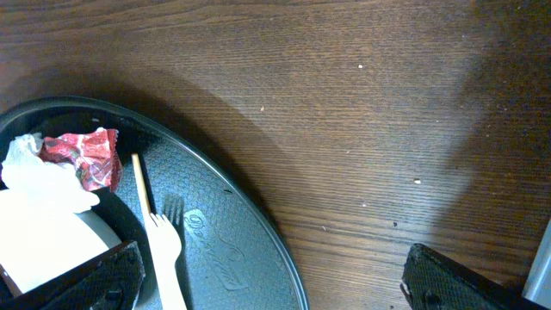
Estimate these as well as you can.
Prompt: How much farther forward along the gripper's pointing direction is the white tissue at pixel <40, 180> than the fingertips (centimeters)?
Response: 13.6 cm

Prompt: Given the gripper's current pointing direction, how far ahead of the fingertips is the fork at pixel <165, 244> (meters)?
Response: 0.124 m

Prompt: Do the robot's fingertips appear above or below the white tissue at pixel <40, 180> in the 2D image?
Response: below

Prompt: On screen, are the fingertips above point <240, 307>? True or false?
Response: true

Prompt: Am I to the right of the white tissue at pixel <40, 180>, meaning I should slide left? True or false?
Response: true

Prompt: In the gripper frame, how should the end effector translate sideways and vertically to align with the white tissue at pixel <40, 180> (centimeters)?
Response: left: 20.3 cm, then down: 4.9 cm

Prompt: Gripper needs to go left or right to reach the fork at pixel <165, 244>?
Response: left

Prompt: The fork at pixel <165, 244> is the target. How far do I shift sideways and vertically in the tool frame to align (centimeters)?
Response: left: 9.8 cm, then down: 10.9 cm

